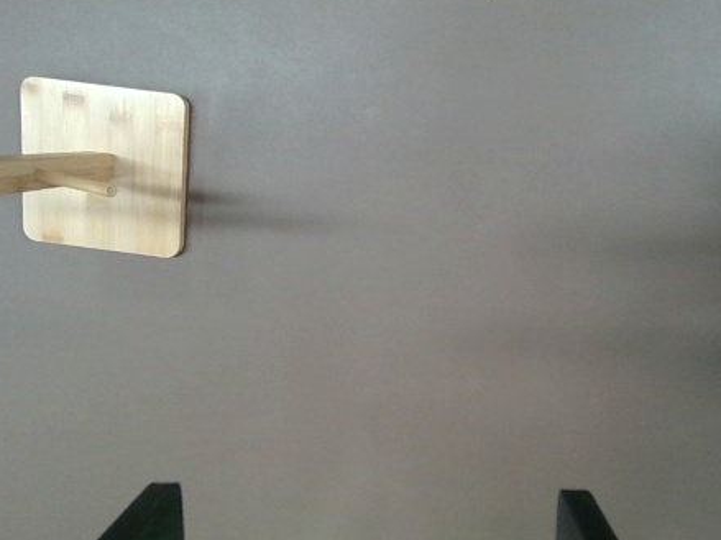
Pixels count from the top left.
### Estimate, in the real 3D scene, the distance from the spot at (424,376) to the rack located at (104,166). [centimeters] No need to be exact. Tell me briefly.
As the crow flies, the spot at (424,376) to the rack located at (104,166) is 37cm.

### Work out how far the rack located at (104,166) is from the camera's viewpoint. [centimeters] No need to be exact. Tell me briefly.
The camera sees the rack located at (104,166) at a depth of 62cm.

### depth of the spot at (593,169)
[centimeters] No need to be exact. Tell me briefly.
Looking through the camera, the spot at (593,169) is about 60cm away.

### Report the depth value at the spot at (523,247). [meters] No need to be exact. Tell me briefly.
Relative to the camera, the spot at (523,247) sits at a depth of 0.62m.

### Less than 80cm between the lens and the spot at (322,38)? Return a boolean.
true

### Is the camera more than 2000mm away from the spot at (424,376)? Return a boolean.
false

